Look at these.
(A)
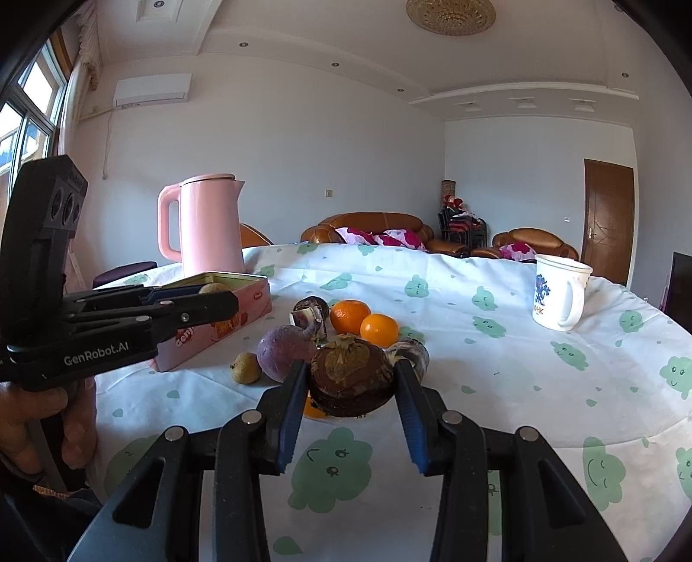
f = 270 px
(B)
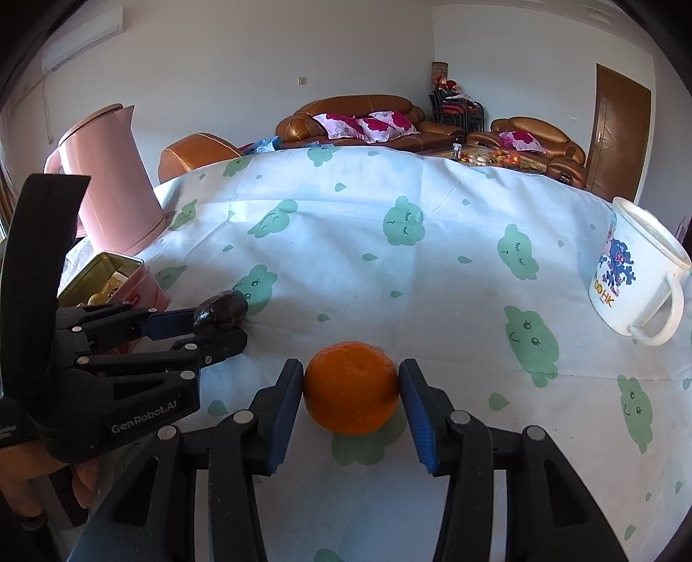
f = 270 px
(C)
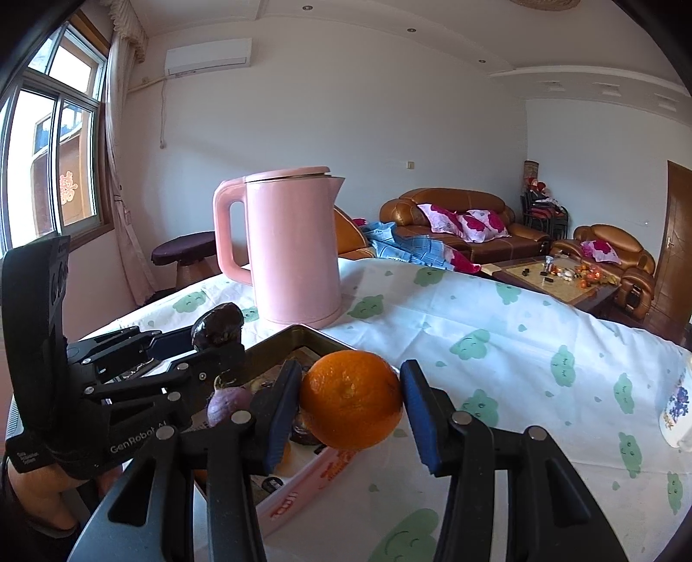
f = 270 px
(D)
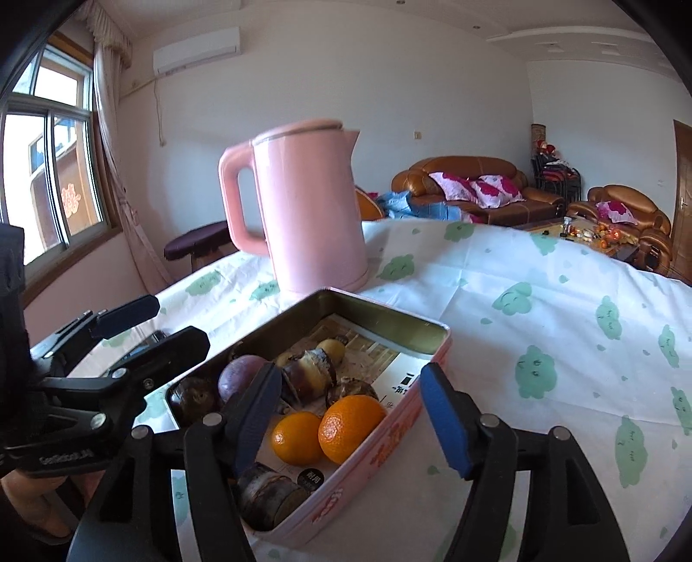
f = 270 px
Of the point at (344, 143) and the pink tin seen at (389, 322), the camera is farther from the point at (344, 143).
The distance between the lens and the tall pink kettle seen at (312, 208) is 0.3m.
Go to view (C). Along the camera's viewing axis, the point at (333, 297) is 0.4m out.
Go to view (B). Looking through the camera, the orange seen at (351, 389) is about 0.1m away.
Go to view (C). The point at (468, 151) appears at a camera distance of 2.8m.
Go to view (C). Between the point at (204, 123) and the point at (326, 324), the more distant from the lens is the point at (204, 123).
